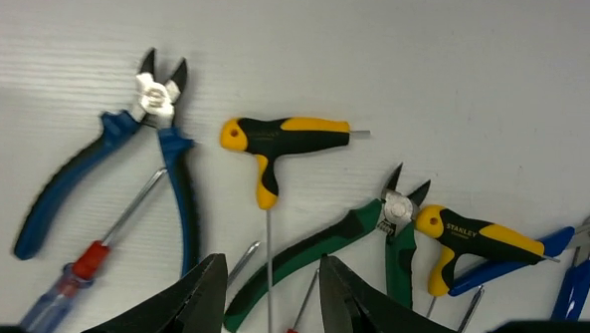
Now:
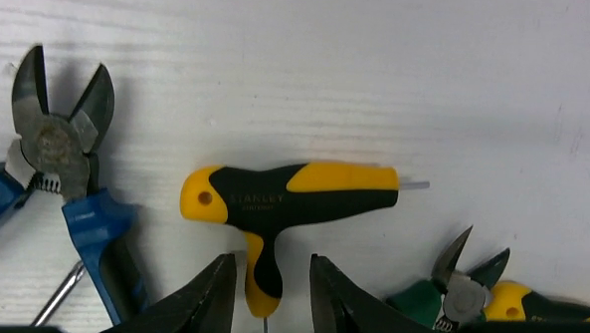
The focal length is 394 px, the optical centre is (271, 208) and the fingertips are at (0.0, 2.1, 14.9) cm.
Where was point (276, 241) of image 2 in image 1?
[275, 162]
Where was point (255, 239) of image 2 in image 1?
[262, 159]
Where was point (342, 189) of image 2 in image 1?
[313, 130]
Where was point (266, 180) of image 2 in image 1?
[269, 125]
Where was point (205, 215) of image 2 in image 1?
[234, 144]
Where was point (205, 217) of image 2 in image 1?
[234, 145]
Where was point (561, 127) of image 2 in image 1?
[460, 104]
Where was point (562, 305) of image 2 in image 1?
[470, 219]
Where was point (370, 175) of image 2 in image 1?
[332, 124]
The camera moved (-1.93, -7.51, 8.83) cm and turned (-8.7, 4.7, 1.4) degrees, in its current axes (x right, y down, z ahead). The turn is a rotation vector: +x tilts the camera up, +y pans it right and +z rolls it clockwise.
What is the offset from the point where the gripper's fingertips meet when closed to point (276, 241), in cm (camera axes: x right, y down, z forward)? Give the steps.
In image 1: (275, 162)
Lens distortion: small
With the camera's turn undone = (275, 162) rotated by (8.7, -4.7, -1.4) degrees = (240, 100)
Parallax in y = 100 − 241 = -141 px
Pixels from centre = 100 − 208 = -108 px
Depth = (focal length × move down − pixels from centre × move ahead) / parallax = (394 × (-7.51) − (-108) × 8.83) / (-141) = (-2958.94 − (-953.64)) / (-141) = -2005.3 / (-141) = 14.2 cm
Right of the camera = (x − centre x) × depth / focal length = (276 − 271) × 14.2 / 394 = 0.2 cm
Down from the camera = (y − centre y) × depth / focal length = (241 − 208) × 14.2 / 394 = 1.2 cm
From the fingertips = (right, down, depth) − fingertips = (0.2, 1.2, 14.2) − (0.0, 2.1, 14.9) = (0.2, -0.9, -0.7) cm
Between the fingers? maybe
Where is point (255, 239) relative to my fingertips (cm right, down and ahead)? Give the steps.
In image 1: (262, 159)
Lens distortion: small
With the camera's turn undone = (262, 159) rotated by (8.7, -4.7, -1.4) degrees = (227, 97)
Parallax in y = 97 − 239 = -142 px
Pixels from centre = 97 − 208 = -111 px
Depth = (focal length × move down − pixels from centre × move ahead) / parallax = (394 × (-7.51) − (-111) × 8.83) / (-142) = (-2958.94 − (-980.13)) / (-142) = -1978.81 / (-142) = 13.9 cm
Right of the camera = (x − centre x) × depth / focal length = (255 − 271) × 13.9 / 394 = -0.6 cm
Down from the camera = (y − centre y) × depth / focal length = (239 − 208) × 13.9 / 394 = 1.1 cm
From the fingertips = (right, down, depth) − fingertips = (-0.6, 1.1, 13.9) − (0.0, 2.1, 14.9) = (-0.6, -1.0, -1.0) cm
Between the fingers? maybe
